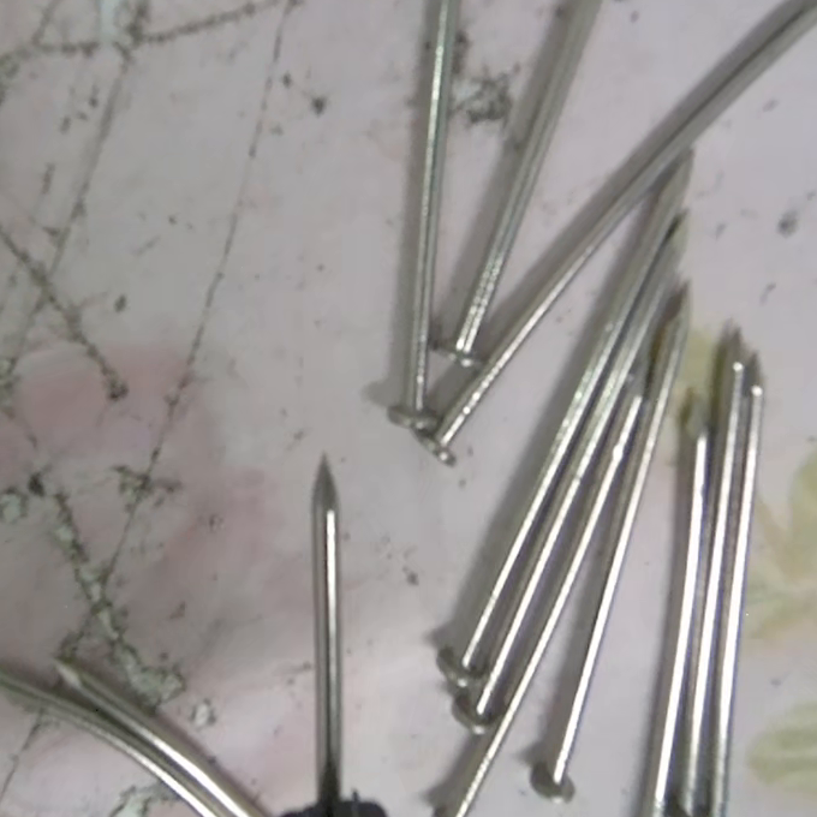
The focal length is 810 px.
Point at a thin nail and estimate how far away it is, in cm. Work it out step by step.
Position in the image: (553, 785)
Opposite edges: (548, 797), (679, 284)
Span in pixels = √((679 − 548)² + (797 − 284)²) = 529 px
Real span ≈ 7.5 cm
Distance from the camera = focal length × real span / span in pixels = 810 × 7.5 / 529 = 11.5 cm
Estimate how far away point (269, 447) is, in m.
0.112
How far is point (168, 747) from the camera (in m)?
0.122
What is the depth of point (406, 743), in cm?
12.6
